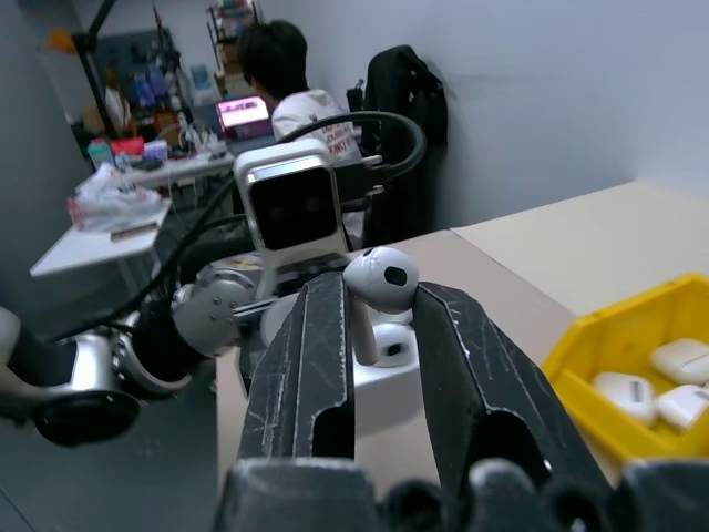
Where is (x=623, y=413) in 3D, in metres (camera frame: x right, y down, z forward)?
(0.185, 0.101, 0.291)

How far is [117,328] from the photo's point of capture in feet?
1.016

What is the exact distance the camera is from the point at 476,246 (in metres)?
0.654

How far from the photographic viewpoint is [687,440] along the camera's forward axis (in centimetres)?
26.2

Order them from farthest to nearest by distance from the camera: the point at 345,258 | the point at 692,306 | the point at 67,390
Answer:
the point at 692,306, the point at 67,390, the point at 345,258

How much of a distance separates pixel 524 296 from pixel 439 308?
46.9cm

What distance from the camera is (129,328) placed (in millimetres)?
303

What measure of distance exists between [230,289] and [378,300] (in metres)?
0.201

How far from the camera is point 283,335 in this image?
72 millimetres

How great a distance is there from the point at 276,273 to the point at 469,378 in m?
0.162

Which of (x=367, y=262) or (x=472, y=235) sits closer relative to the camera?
(x=367, y=262)

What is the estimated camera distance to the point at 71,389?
0.939ft

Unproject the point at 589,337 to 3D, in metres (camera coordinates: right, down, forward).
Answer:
(0.195, 0.060, 0.351)

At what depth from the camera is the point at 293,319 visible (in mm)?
75

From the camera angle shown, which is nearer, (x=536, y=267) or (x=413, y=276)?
(x=413, y=276)

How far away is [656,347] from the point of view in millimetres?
379

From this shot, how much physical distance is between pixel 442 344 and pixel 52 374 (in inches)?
12.14

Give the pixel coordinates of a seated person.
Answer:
(277, 83)
